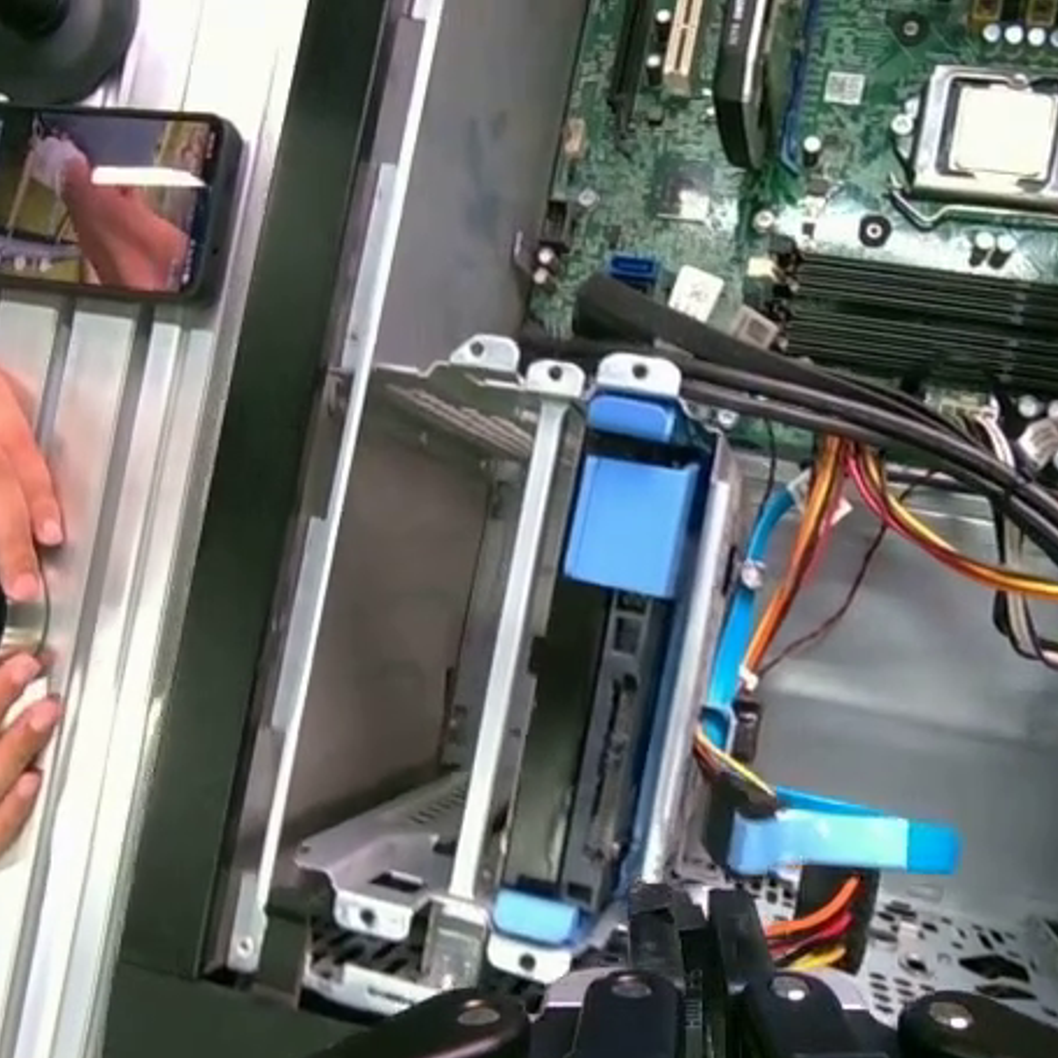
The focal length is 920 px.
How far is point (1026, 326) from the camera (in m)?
0.310
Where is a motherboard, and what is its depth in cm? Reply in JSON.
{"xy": [970, 198], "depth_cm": 31.8}
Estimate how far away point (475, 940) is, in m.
0.192
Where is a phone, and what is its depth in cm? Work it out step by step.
Pixel: (96, 201)
Edges: (59, 289), (73, 108)
Size in the image = √((73 - 59)² + (289 - 108)²) = 182 px
Actual size ≈ 7.9 cm
Depth = focal length × actual size / size in the image = 920 × 7.9 / 182 = 39.9 cm
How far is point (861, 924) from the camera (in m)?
0.191
